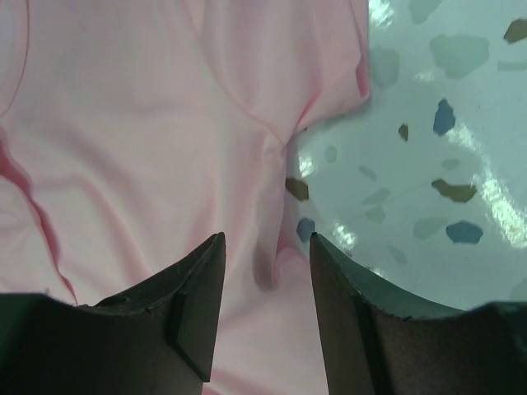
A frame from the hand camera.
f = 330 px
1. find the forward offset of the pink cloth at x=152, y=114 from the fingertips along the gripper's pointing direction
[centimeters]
10
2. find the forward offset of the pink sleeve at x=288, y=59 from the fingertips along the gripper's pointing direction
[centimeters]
8
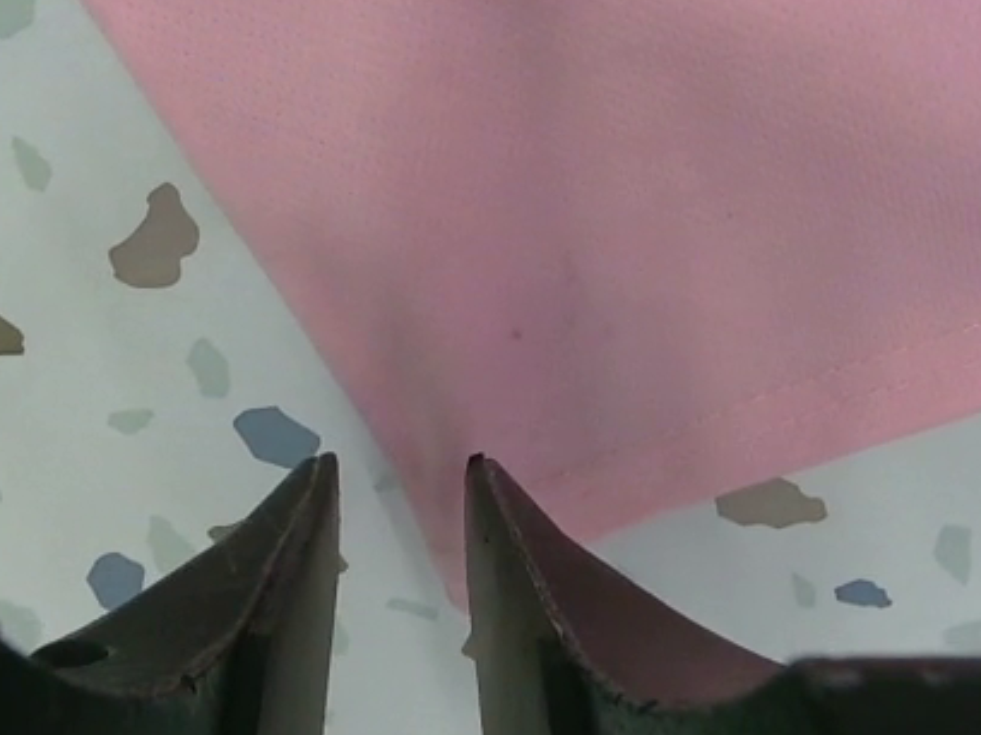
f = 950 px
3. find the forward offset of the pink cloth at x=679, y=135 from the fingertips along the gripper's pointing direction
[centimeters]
2
